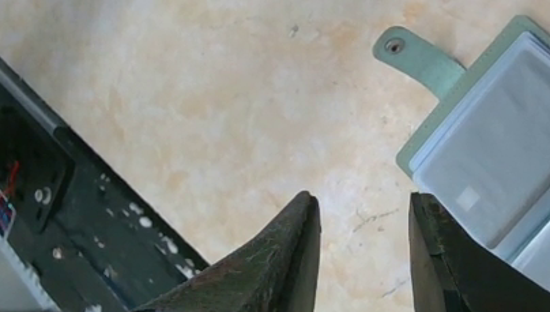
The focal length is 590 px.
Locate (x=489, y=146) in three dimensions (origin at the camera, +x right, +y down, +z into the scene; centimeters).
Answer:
(10.5, -0.4, 27.7)

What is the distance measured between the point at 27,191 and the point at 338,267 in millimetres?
319

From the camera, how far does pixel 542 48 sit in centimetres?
26.6

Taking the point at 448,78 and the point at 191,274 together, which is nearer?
the point at 448,78

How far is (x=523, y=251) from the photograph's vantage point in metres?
0.265

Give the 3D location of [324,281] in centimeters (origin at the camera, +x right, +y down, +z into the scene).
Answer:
(3.1, 7.4, 35.2)

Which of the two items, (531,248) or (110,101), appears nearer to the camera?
(531,248)

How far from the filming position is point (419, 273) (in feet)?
0.388

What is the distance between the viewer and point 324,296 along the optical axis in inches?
13.84

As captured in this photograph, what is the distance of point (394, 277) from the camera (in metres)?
0.322

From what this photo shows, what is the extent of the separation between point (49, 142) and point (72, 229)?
0.078 metres

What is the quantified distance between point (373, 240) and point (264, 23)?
0.162m

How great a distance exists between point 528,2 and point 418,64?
0.065 metres

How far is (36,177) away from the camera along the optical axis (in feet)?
1.775

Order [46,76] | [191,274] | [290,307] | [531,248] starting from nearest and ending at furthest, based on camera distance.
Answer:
[290,307] < [531,248] < [191,274] < [46,76]

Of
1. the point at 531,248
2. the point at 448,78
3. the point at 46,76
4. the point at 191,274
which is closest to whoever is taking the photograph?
the point at 531,248

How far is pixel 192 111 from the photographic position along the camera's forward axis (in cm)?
43.5

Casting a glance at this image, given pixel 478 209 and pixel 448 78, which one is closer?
pixel 478 209

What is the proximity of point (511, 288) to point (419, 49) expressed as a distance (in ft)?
0.748

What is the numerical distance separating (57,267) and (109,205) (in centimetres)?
7.4

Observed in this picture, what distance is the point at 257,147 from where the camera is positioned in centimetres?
39.3

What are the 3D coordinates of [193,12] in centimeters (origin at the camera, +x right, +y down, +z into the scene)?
(-5.7, -10.5, 44.2)

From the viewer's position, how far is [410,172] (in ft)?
1.028
